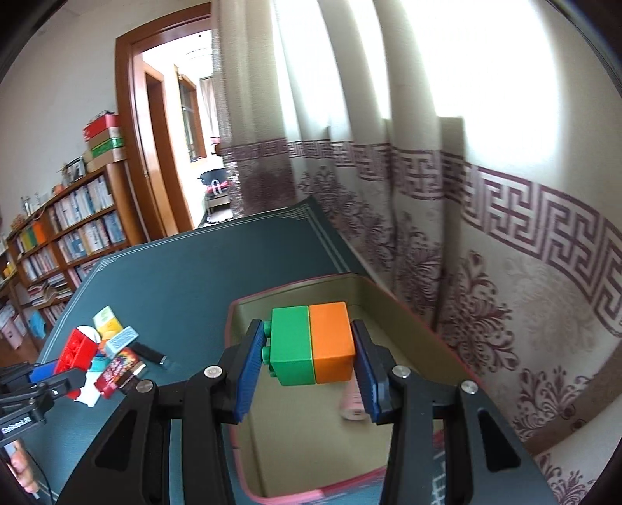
The distance separating point (148, 260) and the pink box at (291, 440) is roughly 577 mm.
The distance separating point (428, 119) and point (338, 80) is roughly 160 mm.
The distance separating point (299, 254) and point (467, 222) is roughly 352 mm.
The distance separating point (171, 167) and point (432, 114) is roughly 2671 mm.
The distance from the camera to the pink box at (291, 440) is 171 mm.
Between point (148, 260) and point (432, 114), the one that lies farther from the camera is point (148, 260).
Taking point (299, 254) as the reference, point (171, 167) is farther away by 1640 mm.
